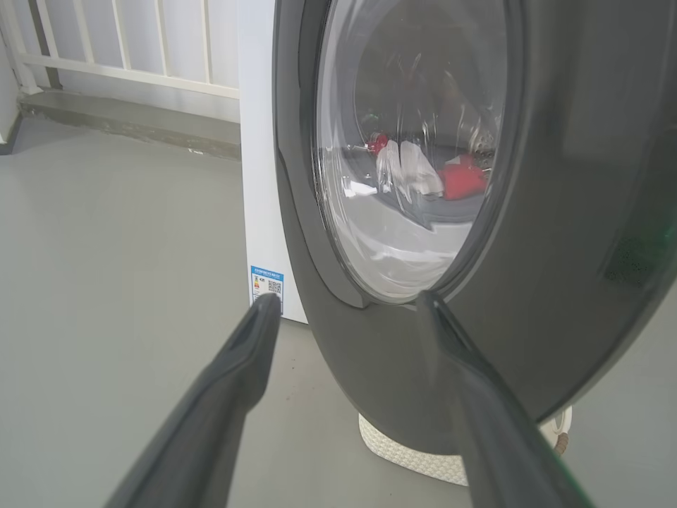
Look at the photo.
Question: Could you estimate how far the white railing seen at (123,42) is from the camera?
[A] 0.75 meters
[B] 1.31 meters
Answer: B

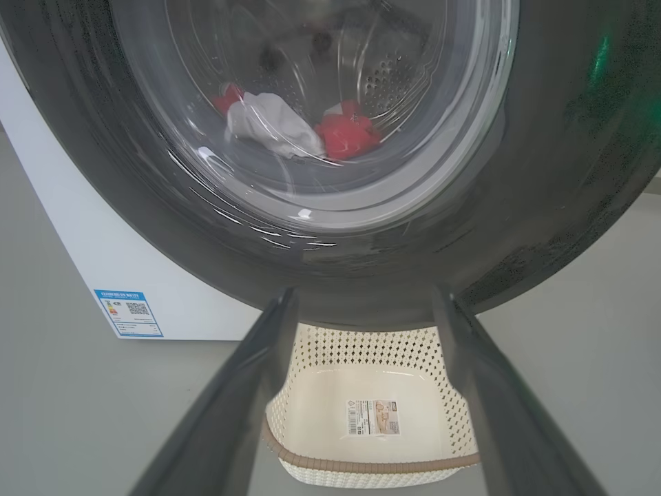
Question: Could you estimate how far the washing machine seen at (83,242) is from the camera?
[A] 0.45 meters
[B] 0.32 meters
Answer: A

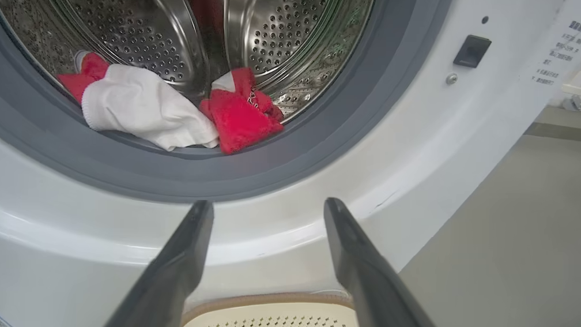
Question: Could you estimate how far the steel drum seen at (140,23) is from the camera?
[A] 0.22 meters
[B] 0.48 meters
[C] 1.06 meters
[D] 0.10 meters
Answer: B

